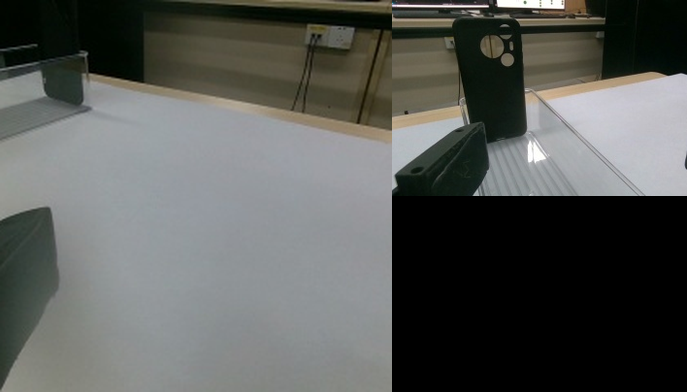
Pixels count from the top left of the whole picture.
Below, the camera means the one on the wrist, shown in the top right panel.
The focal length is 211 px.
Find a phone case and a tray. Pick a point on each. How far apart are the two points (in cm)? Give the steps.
Phone case: at (491, 73), depth ~ 27.3 cm
Tray: at (554, 184), depth ~ 24.7 cm
Gap across the image ~ 16.0 cm
Depth gap = 27.3 - 24.7 = 2.6 cm
Total distance = sqrt(gap across the image**2 + depth gap**2) = sqrt(16.0**2 + 2.6**2) = 16.2 cm
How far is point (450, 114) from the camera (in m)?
0.420
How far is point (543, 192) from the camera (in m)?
0.237
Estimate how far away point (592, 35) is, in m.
1.825
